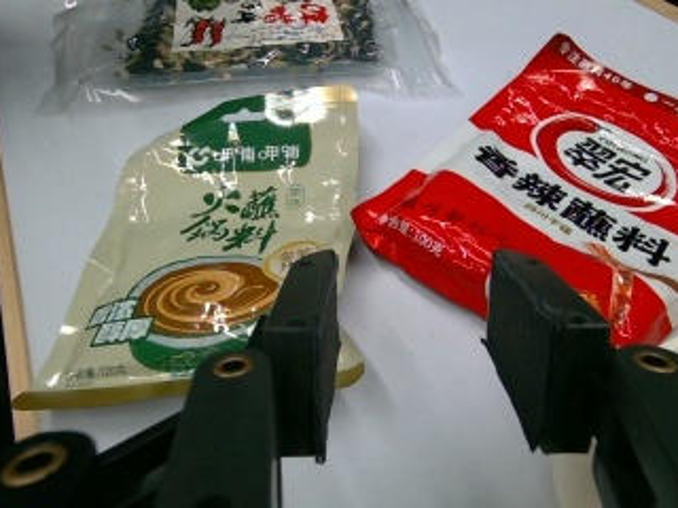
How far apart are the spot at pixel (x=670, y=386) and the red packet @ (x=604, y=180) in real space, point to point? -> about 22.6 centimeters
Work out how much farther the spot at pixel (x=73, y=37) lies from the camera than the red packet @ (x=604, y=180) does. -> about 7.9 centimeters
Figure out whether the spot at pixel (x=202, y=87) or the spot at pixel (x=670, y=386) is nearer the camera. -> the spot at pixel (x=670, y=386)
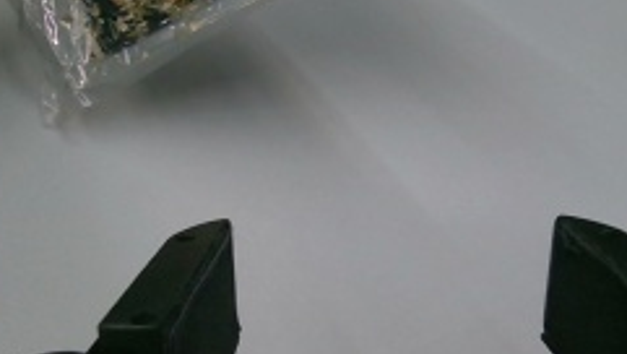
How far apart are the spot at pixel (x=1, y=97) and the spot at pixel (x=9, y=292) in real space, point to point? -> about 16.3 centimeters
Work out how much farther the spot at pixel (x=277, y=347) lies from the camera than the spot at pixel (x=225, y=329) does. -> about 14.9 centimeters
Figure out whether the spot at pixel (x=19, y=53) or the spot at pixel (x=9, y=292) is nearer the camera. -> the spot at pixel (x=9, y=292)
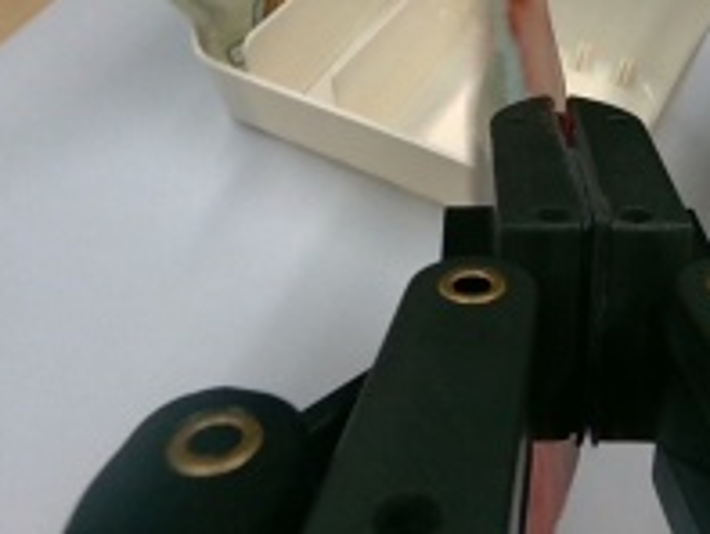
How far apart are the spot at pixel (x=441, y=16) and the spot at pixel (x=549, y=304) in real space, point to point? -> about 35.2 centimeters
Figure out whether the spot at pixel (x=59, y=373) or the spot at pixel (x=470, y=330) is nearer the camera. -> the spot at pixel (x=470, y=330)
